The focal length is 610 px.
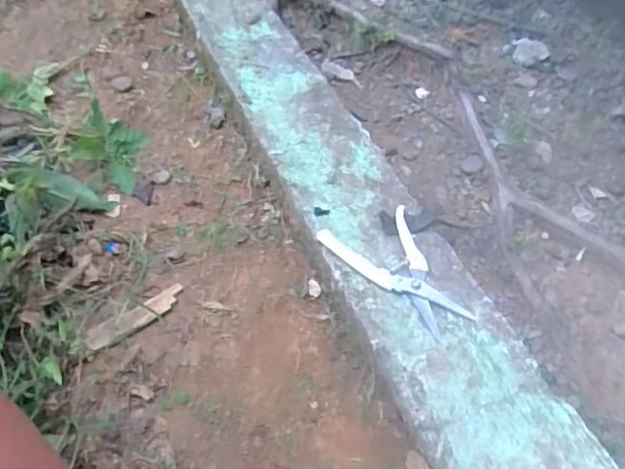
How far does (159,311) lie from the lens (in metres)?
0.658

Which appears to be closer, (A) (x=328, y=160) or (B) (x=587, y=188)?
(A) (x=328, y=160)

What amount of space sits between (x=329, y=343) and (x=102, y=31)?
72.7 cm

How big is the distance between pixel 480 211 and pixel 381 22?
74.1 centimetres

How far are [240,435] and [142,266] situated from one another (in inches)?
9.47

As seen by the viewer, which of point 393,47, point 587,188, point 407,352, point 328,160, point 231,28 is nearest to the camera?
point 407,352

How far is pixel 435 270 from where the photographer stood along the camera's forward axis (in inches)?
26.59

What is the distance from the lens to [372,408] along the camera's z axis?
0.596 m

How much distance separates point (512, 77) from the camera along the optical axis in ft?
5.738

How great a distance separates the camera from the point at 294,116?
0.843 metres

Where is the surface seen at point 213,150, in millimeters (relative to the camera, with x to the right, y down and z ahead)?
(-139, -118, 852)

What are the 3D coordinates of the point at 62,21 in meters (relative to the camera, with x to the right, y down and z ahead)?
(-0.443, -0.377, 1.074)

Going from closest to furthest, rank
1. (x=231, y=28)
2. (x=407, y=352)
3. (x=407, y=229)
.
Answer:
(x=407, y=352), (x=407, y=229), (x=231, y=28)

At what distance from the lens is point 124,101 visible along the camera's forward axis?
3.068ft

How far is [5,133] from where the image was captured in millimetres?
830

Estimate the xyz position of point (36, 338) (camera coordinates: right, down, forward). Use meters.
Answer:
(-0.273, 0.104, 0.602)

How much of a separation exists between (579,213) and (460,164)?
28.8 centimetres

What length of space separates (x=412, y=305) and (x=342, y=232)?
0.124 meters

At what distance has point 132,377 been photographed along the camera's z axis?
60.3 cm

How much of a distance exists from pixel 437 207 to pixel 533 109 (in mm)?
511

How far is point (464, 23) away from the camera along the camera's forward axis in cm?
189.7

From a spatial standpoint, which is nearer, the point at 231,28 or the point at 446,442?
the point at 446,442
